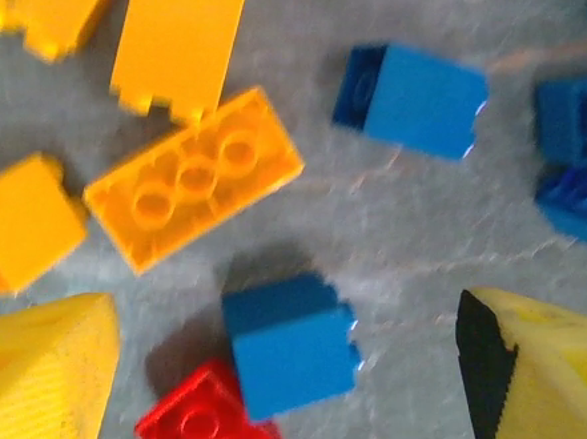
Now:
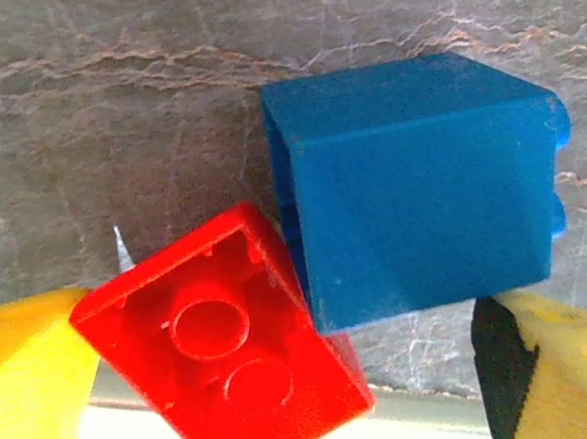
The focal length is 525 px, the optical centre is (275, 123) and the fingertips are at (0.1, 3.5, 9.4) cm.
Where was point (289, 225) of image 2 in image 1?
[234, 370]
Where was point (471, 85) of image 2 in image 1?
[312, 301]
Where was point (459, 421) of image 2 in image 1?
out of view
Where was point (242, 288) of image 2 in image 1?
[214, 405]
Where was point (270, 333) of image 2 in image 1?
[231, 426]
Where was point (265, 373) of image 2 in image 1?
out of view
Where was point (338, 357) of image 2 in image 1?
[269, 435]
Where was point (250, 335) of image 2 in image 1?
[220, 428]
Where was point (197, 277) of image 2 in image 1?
[191, 403]
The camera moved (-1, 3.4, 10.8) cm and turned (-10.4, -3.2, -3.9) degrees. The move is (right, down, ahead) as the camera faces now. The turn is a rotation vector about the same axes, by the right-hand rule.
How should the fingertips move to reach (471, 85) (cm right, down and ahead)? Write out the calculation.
Match in image 1: (312, 301)
Lens distortion: small
Without the rotation = (312, 301) rotated by (10.4, 3.2, 3.9) degrees = (331, 203)
Parallax in x = 331 − 471 = -140 px
Pixels from centre = 331 − 275 = 56 px
Depth = (focal length × move right − pixels from centre × move ahead) / parallax = (525 × (-1) − 56 × 10.8) / (-140) = (-525 − 604.8) / (-140) = -1129.8 / (-140) = 8.1 cm
Right of the camera = (x − centre x) × depth / focal length = (471 − 275) × 8.1 / 525 = 3.0 cm
Down from the camera = (y − centre y) × depth / focal length = (85 − 123) × 8.1 / 525 = -0.6 cm
Offset = (right, down, depth) − fingertips = (3.0, -0.6, 8.1) − (0.1, 3.5, 9.4) = (2.9, -4.1, -1.3) cm
Between the fingers? no
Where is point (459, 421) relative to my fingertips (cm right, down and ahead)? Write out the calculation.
Match in image 1: out of view, so can't triangulate
Estimated depth ≈ 12.8 cm
Right of the camera = (x − centre x) × depth / focal length = (459 − 275) × 12.8 / 525 = 4.5 cm
Down from the camera = (y − centre y) × depth / focal length = (421 − 123) × 12.8 / 525 = 7.3 cm
Offset = (right, down, depth) − fingertips = (4.5, 7.3, 12.8) − (0.1, 3.5, 9.4) = (4.4, 3.8, 3.4) cm
Between the fingers? no
